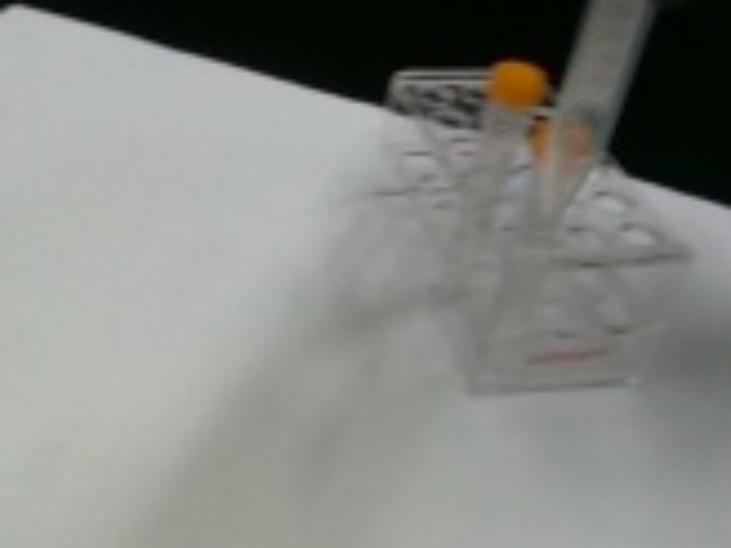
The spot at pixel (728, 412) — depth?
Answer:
approx. 44.9 cm
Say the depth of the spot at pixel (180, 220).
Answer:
approx. 48.8 cm
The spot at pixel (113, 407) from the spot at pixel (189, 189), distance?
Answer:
approx. 16.2 cm
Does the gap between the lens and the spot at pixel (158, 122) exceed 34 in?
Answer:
no
